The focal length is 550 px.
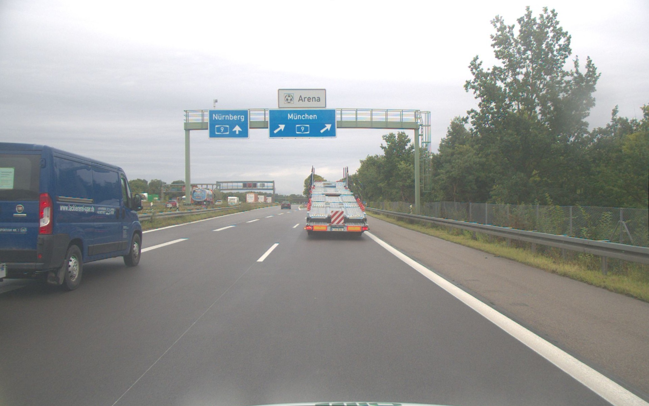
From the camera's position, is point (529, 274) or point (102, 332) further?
point (529, 274)

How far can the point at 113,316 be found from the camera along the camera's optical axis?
23.1ft

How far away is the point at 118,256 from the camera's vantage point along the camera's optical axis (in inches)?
436

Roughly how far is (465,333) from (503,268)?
6838mm

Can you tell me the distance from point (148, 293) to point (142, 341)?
2.96 metres

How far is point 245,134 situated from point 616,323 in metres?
38.9

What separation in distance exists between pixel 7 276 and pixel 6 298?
409 mm

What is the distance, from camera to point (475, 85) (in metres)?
28.7

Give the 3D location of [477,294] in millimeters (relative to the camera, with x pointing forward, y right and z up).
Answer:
(9223, 2488, -1520)

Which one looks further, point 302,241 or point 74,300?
point 302,241

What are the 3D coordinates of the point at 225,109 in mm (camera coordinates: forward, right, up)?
(43821, -8348, 6889)

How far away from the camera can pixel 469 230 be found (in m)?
22.6

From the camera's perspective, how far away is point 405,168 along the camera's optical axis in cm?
7544

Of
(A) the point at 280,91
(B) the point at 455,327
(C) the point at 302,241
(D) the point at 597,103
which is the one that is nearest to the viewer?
(B) the point at 455,327

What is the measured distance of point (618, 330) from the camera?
262 inches

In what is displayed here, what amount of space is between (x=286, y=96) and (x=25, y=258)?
37.8 m

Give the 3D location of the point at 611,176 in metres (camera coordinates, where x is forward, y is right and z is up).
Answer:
(27.51, 14.22, 1.13)

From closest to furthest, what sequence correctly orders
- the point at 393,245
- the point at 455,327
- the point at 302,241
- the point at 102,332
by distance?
the point at 102,332
the point at 455,327
the point at 393,245
the point at 302,241

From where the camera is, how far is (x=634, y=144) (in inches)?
1063

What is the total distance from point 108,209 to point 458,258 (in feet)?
29.8

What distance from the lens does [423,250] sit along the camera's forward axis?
17.4 metres

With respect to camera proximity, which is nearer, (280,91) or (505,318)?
(505,318)

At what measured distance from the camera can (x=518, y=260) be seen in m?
14.4
